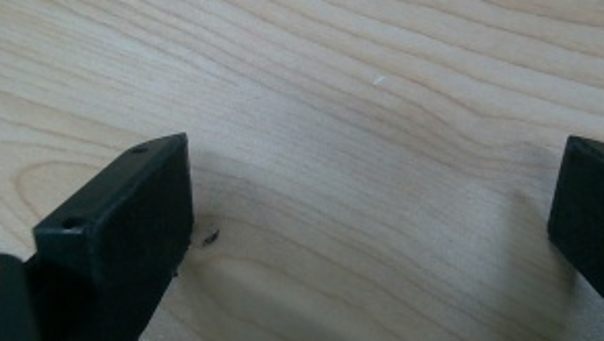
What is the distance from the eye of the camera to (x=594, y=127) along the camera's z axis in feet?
0.359

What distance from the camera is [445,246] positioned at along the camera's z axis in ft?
0.331

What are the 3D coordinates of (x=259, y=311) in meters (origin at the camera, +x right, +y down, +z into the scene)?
(-0.009, 0.030, 0.098)

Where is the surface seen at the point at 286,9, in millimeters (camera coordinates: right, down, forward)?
(-4, -48, 130)

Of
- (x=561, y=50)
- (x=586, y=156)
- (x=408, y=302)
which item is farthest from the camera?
(x=561, y=50)

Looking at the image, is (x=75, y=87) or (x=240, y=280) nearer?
(x=240, y=280)

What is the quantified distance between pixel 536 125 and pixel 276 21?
76 mm

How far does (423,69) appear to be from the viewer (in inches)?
4.69

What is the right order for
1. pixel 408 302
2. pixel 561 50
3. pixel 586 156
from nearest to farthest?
pixel 586 156, pixel 408 302, pixel 561 50

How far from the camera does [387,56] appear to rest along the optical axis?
0.397 ft

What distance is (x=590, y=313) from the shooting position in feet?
0.309

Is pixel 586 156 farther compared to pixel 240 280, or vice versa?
pixel 240 280

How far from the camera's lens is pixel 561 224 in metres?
0.090

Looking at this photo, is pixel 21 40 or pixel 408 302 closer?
pixel 408 302

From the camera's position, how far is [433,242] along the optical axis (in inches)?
4.00

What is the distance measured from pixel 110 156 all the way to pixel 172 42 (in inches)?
1.45

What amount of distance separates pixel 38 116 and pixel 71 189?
0.97 inches

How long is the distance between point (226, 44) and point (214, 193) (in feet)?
0.145

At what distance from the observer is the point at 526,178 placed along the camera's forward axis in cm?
10.6

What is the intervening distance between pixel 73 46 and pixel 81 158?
1.44 inches

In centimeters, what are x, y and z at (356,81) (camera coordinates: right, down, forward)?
(1.5, -2.4, 11.9)

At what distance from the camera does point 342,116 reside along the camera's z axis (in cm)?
11.5
